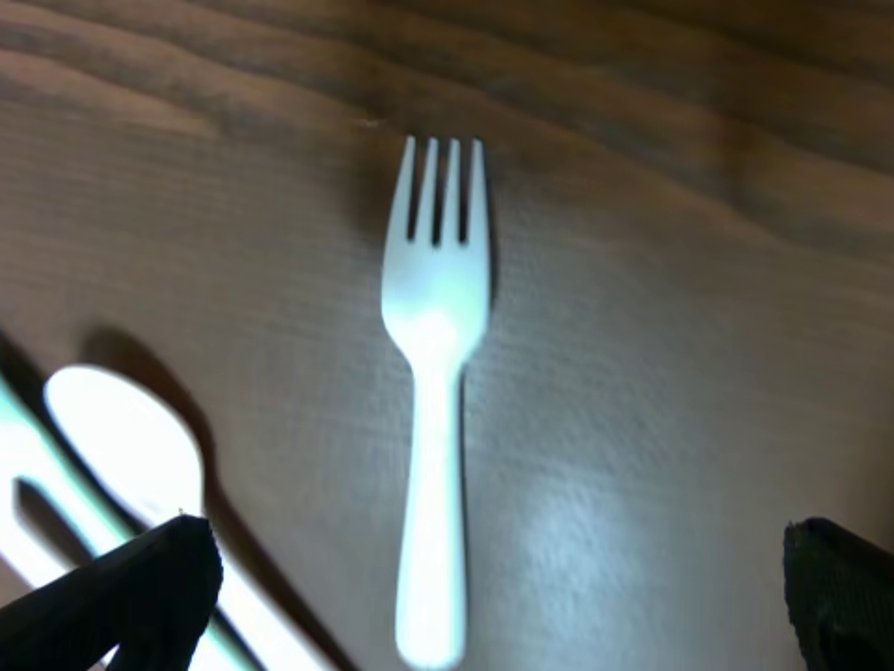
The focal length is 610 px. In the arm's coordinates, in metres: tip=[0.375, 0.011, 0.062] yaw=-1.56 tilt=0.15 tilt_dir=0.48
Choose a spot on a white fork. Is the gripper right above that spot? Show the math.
White fork: at (434, 271)
Spot straight below the gripper: (506, 381)
Gap right in the image ≈ -0.017 m
Gap up in the image ≈ 0.032 m
Image right, in the arm's axes = (cos(yaw), sin(yaw)) = (cos(-1.56), sin(-1.56)) = (0.011, -1.000)
Image up, in the arm's axes = (-sin(yaw), cos(yaw)) = (1.000, 0.011)
Move = gap right × image right + gap up × image up = -0.017 × (0.011, -1.000) + 0.032 × (1.000, 0.011) = (0.032, 0.017) m
Goal = tip + move = (0.375, 0.011) + (0.032, 0.017) = (0.407, 0.028) m
Distance to move = √(0.032² + 0.017²) = 0.036 m
Lined up (within 0.02 m)? 0.036 ≥ 0.02, so no
